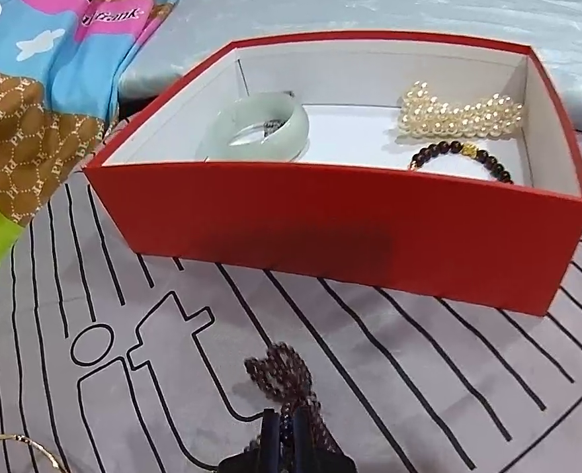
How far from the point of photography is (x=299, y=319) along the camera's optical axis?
0.18 m

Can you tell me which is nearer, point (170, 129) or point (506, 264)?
point (506, 264)

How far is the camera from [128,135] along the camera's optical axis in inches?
8.74

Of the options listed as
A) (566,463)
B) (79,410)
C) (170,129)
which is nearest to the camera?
(566,463)

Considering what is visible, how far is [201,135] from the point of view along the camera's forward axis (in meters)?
0.29

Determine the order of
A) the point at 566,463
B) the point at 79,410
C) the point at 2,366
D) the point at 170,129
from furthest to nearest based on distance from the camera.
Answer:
the point at 170,129
the point at 2,366
the point at 79,410
the point at 566,463

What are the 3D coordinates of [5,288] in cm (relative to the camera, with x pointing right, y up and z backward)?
(-20.2, -2.6, -23.9)

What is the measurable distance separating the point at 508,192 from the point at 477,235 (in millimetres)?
23

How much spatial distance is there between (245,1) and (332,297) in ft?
1.69

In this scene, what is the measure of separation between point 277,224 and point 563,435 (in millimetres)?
145

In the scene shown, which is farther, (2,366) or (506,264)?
(2,366)

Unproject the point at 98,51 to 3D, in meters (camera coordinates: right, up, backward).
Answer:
(-0.225, 0.235, -0.422)

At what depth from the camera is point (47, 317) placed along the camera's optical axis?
8.22 inches

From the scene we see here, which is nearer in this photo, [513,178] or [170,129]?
[513,178]

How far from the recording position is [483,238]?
0.14m

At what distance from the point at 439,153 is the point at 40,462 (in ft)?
0.93

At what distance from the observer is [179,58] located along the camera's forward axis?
381 millimetres

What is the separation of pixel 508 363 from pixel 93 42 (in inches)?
21.19

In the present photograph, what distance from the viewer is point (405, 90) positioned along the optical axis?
0.29m

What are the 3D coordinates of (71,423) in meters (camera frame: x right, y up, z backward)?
(-0.105, -0.083, -0.158)

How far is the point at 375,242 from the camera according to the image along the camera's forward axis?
0.16 m

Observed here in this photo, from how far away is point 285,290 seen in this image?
191 millimetres
